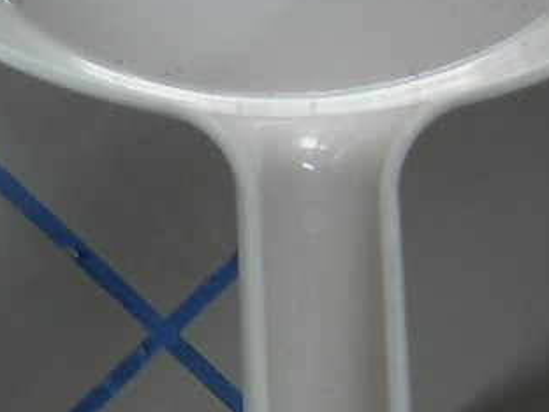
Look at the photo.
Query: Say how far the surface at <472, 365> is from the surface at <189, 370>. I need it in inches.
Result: approx. 5.2 inches
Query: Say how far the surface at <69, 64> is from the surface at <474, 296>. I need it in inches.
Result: approx. 9.1 inches
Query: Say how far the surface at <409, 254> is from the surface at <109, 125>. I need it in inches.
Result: approx. 5.8 inches
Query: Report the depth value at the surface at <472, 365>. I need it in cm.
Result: approx. 38.1 centimeters
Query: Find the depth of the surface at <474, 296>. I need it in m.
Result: approx. 0.379 meters
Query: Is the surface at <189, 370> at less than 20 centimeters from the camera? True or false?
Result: false
